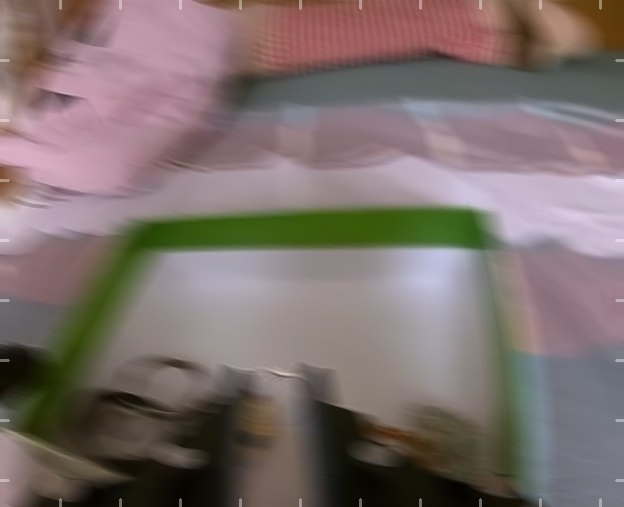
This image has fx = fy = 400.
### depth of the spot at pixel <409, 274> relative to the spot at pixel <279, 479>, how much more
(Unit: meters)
~0.093m

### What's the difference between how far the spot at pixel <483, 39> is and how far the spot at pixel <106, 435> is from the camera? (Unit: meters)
~0.508m

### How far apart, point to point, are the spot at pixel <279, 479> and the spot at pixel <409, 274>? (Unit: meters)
~0.175m

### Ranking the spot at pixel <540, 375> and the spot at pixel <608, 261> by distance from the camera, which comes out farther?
The spot at pixel <608, 261>

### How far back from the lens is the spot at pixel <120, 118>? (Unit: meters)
~0.567m

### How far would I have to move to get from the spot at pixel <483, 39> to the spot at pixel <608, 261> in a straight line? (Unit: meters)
~0.687m

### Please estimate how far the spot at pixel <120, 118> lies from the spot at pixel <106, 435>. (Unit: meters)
~0.513m

